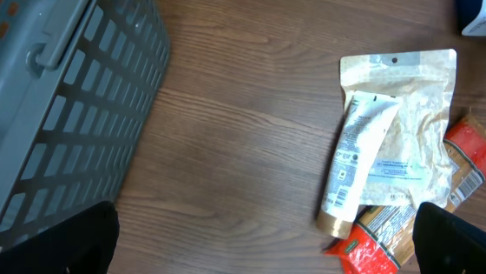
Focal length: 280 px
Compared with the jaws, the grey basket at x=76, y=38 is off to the left.
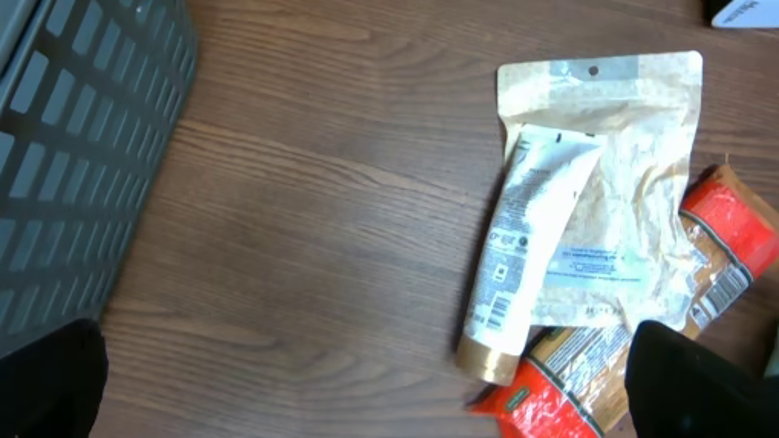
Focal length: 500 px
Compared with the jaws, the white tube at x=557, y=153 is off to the right.
